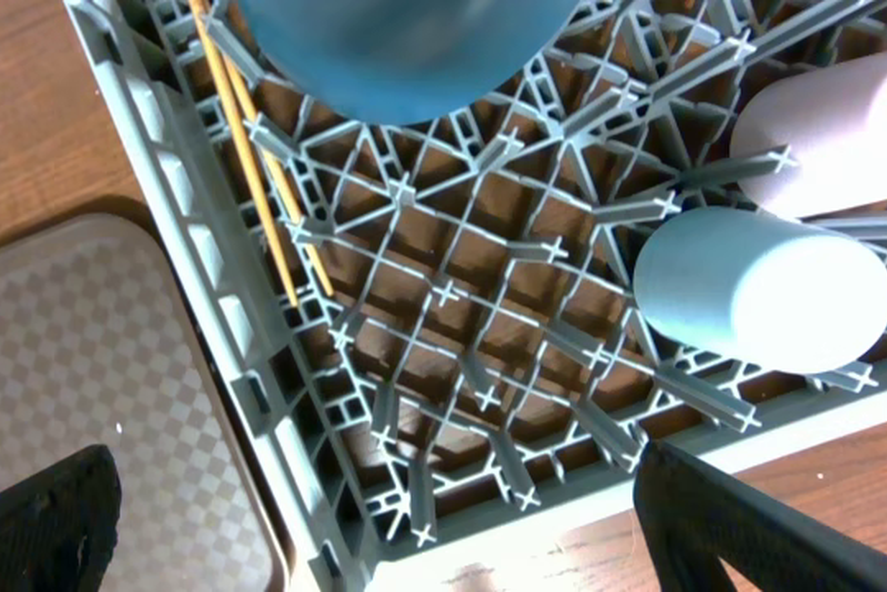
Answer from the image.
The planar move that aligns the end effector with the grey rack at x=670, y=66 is 17 cm right and 6 cm up.
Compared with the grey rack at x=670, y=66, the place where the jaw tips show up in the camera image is lower.
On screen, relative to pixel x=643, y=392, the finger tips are lower.
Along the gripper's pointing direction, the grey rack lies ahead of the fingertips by 26 cm.
